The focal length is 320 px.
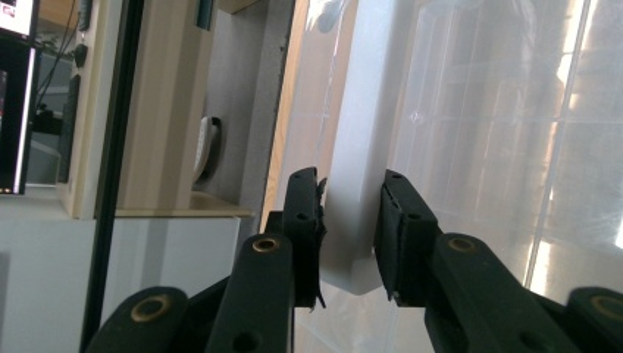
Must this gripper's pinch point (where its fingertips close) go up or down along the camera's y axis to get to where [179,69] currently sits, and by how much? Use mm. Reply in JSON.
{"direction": "up", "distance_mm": 444}

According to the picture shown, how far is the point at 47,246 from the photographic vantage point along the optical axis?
106.2 cm

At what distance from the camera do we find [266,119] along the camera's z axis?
5.195 ft

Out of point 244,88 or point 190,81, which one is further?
point 244,88

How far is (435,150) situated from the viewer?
26.6 centimetres

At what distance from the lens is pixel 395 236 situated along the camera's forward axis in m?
0.08

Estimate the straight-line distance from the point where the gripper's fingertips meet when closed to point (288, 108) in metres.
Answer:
0.39

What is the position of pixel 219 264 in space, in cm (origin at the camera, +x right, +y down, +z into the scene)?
(-43.9, 41.6, 150.8)

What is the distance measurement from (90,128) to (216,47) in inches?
45.44

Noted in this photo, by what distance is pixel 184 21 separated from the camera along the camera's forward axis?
1.29 metres

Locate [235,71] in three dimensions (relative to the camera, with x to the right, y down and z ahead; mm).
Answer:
(-443, -605, 1842)

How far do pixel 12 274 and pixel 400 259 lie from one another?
138.2cm

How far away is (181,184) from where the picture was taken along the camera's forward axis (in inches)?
53.80

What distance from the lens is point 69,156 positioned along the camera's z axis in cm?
124.1

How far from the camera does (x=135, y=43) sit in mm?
887

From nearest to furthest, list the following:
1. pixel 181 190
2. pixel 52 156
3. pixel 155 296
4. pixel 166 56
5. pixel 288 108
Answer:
pixel 155 296 → pixel 288 108 → pixel 166 56 → pixel 181 190 → pixel 52 156

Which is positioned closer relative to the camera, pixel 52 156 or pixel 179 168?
pixel 179 168

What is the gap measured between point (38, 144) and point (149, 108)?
86.0 centimetres

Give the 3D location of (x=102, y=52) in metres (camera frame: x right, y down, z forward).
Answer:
(-0.729, -0.429, 1.097)

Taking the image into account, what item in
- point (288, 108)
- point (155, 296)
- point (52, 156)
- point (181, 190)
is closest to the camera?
point (155, 296)

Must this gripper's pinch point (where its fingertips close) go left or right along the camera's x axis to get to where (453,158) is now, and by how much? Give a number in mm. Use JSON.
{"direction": "right", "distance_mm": 102}

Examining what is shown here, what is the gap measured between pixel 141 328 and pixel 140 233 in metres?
1.38

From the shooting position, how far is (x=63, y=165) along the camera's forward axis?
1290 millimetres

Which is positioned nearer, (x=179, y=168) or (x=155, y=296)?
(x=155, y=296)

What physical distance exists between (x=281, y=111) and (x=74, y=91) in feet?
3.90

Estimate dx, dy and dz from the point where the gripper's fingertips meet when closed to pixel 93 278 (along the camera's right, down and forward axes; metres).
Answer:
(-0.631, 0.284, 0.784)

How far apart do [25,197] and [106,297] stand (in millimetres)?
577
